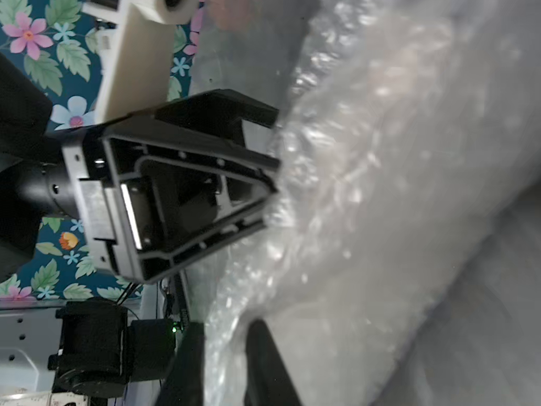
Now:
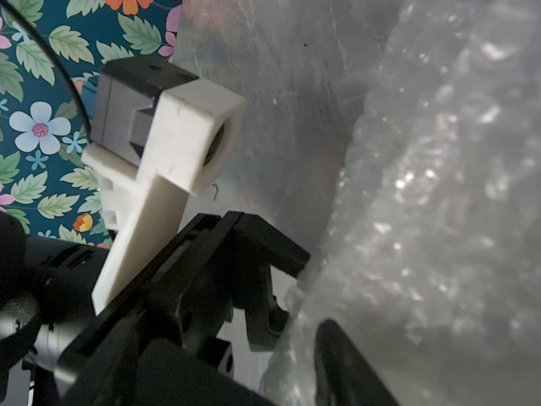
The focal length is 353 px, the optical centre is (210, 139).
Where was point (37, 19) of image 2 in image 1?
[76, 21]
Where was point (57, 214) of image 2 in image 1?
hidden
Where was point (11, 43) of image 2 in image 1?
[52, 42]
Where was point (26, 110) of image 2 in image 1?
[64, 104]
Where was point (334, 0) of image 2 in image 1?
out of view
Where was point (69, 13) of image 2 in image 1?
hidden
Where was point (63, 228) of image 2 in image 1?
hidden
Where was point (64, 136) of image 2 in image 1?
hidden
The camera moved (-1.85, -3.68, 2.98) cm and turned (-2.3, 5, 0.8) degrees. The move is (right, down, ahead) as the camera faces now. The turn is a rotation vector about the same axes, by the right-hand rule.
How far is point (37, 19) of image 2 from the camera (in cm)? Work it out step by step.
In image 1: (76, 21)
Lens distortion: small, but non-square pixels can throw off triangulation
Depth by eye ≈ 54.0 cm
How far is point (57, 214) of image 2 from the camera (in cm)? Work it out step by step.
In image 1: hidden, so can't triangulate
Depth by eye ≈ 68.2 cm
